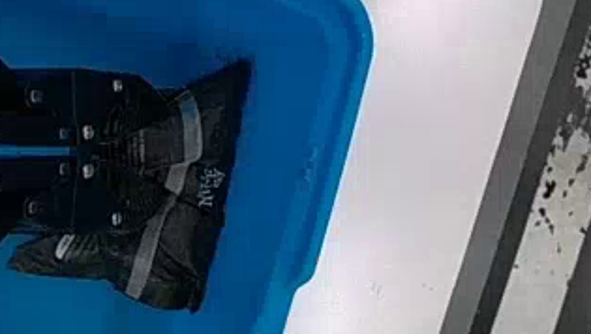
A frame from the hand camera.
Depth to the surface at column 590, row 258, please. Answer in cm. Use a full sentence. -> Relative to the camera, the surface at column 590, row 258 sits at a depth of 162.8 cm.
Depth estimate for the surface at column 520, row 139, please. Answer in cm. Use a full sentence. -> From where the picture was taken, the surface at column 520, row 139 is about 135.3 cm away.
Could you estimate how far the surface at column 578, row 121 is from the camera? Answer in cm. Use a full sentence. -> The surface at column 578, row 121 sits 144.7 cm from the camera.
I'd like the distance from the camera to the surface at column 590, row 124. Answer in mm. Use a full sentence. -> Measured from the camera, the surface at column 590, row 124 is 1474 mm away.
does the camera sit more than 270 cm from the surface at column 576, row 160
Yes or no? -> No.
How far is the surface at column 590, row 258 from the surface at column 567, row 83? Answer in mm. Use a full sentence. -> The distance separating the surface at column 590, row 258 and the surface at column 567, row 83 is roughly 737 mm.
